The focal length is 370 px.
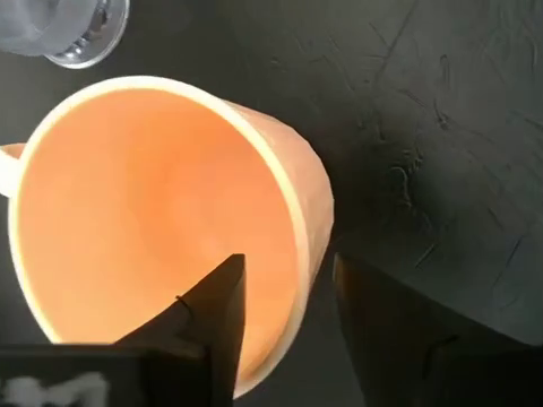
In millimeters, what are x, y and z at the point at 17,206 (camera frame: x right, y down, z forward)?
(-70, 1, 97)

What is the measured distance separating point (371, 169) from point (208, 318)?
116 mm

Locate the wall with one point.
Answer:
(311, 244)

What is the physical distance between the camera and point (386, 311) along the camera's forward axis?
2.86 inches

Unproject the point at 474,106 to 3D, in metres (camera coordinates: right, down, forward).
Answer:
(0.080, -0.038, 0.148)

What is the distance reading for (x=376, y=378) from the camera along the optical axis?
0.259 feet

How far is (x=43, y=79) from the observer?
0.205m

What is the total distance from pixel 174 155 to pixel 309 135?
0.203ft

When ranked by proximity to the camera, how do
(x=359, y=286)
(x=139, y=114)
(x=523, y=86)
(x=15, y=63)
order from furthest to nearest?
(x=15, y=63) > (x=523, y=86) > (x=139, y=114) > (x=359, y=286)

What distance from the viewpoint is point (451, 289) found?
0.512 feet

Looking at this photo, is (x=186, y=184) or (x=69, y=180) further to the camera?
(x=186, y=184)

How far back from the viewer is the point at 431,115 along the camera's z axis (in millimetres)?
153

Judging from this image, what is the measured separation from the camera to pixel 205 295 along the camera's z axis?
0.075 meters

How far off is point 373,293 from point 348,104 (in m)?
0.105

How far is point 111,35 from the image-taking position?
7.28 inches

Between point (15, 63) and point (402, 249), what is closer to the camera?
point (402, 249)

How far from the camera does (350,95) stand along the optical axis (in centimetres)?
16.2

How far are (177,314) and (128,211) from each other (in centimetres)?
7.8
